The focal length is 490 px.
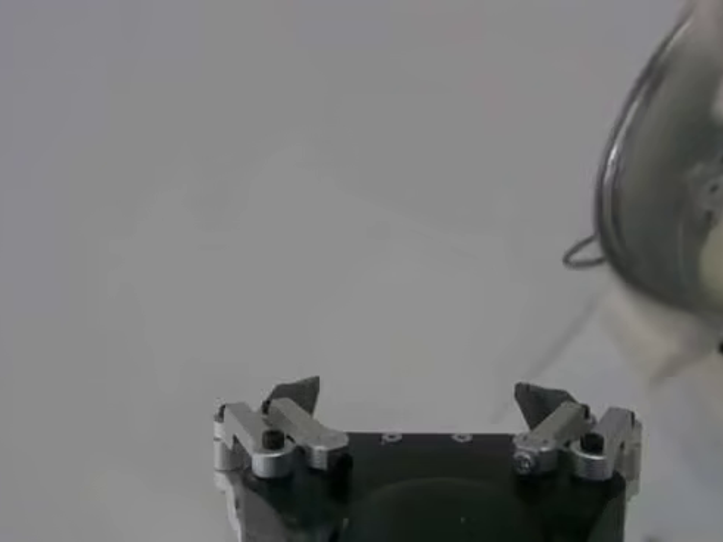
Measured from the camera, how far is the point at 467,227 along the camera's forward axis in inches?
22.00

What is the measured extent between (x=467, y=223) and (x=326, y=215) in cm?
16.4

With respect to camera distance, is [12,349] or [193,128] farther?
[12,349]

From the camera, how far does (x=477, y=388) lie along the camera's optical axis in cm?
65.9

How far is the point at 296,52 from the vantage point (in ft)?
1.62

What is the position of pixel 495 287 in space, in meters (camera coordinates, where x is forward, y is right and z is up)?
(0.591, 0.166, -0.021)

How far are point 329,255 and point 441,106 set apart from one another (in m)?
0.21

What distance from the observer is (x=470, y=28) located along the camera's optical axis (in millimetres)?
465

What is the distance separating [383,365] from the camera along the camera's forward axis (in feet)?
2.15

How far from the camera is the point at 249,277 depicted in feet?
2.01

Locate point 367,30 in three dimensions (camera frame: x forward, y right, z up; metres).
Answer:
(0.475, 0.006, 0.236)

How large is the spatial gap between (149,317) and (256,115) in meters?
0.30

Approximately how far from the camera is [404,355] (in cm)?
64.5

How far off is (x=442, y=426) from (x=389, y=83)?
1.518 ft

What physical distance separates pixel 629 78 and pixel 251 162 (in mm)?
407

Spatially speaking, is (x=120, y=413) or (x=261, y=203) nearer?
(x=261, y=203)

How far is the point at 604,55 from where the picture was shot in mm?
465

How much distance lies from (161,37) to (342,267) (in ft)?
1.01

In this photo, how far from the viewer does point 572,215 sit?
0.54m

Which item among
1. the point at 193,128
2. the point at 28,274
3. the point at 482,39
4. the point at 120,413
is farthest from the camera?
the point at 120,413

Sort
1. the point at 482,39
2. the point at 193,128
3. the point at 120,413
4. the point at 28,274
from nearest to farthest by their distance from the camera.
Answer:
the point at 482,39 → the point at 193,128 → the point at 28,274 → the point at 120,413

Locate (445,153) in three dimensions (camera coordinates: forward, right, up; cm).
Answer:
(52.3, 9.2, 12.7)

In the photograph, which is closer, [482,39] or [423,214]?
[482,39]
